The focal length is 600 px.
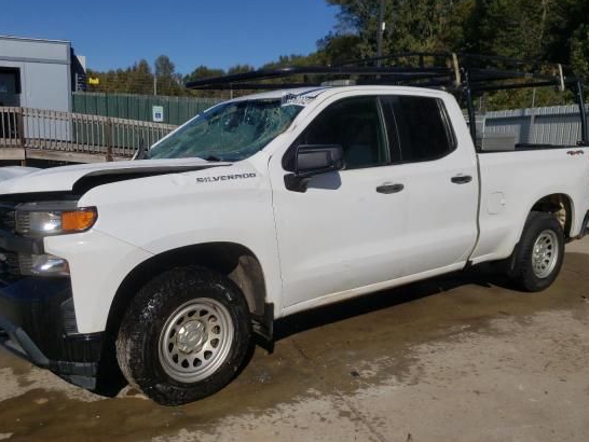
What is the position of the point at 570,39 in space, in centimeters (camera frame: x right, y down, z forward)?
(1400, -924, 3080)

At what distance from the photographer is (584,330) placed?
5.01m

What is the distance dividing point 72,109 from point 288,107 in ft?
60.7

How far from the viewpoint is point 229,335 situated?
12.4 ft

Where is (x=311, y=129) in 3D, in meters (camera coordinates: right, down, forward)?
(0.11, -0.62, 4.08)

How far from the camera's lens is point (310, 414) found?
140 inches

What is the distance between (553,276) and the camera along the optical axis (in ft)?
20.1

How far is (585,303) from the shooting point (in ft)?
19.0

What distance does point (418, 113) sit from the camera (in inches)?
188

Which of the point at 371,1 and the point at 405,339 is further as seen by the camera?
the point at 371,1

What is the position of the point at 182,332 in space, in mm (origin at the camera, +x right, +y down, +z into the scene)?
(-671, 671, 3602)

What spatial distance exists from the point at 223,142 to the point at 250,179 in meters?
0.78

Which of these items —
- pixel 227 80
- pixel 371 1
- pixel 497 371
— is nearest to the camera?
pixel 497 371

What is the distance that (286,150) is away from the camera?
3.90 metres

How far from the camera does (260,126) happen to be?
4.27 metres

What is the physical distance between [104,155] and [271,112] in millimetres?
12262

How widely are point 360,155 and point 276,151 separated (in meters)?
0.77

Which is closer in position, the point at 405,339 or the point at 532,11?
the point at 405,339

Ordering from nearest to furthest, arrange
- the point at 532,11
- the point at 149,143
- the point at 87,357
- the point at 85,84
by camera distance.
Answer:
the point at 87,357, the point at 149,143, the point at 85,84, the point at 532,11

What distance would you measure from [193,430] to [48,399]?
41.6 inches

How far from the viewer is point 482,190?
5.07 m

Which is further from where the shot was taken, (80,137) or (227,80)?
(80,137)

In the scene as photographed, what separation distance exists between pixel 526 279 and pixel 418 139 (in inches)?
82.1
